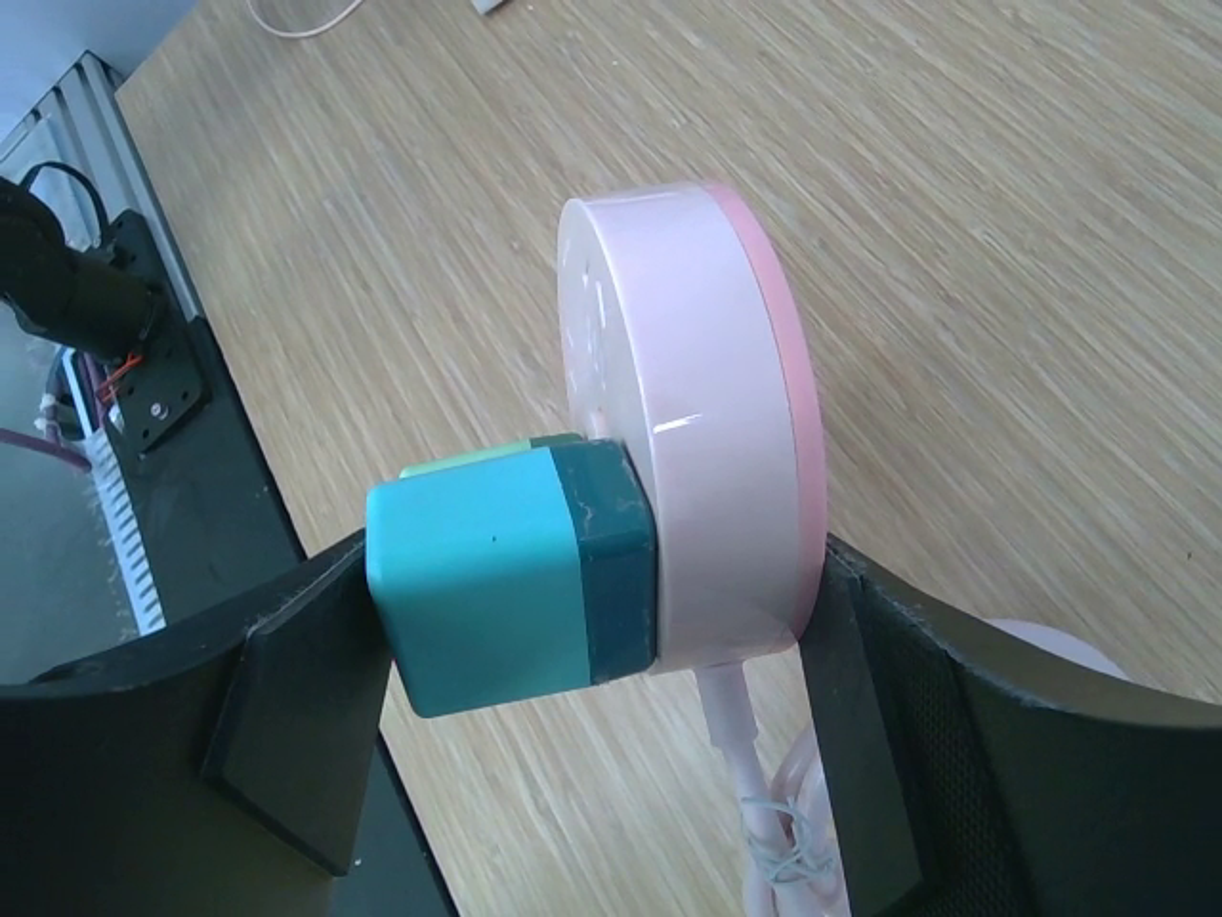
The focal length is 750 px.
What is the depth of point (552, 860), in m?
0.336
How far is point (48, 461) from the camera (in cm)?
54.5
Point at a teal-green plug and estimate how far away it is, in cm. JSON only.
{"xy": [510, 562], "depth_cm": 11.0}
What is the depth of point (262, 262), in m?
0.503
